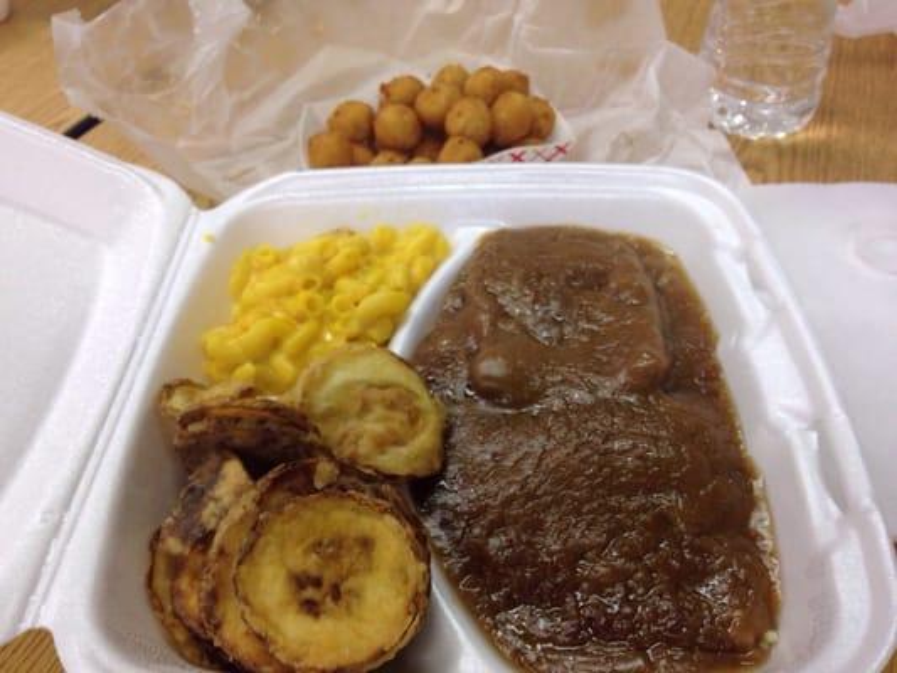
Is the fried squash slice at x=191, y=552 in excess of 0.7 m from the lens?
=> no
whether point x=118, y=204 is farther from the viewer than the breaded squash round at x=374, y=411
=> yes
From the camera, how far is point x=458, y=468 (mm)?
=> approximately 362 mm
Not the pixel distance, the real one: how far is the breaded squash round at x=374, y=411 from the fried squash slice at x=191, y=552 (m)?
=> approximately 0.068 m
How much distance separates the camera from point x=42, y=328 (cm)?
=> approximately 38.2 cm
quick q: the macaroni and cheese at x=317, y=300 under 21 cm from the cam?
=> no
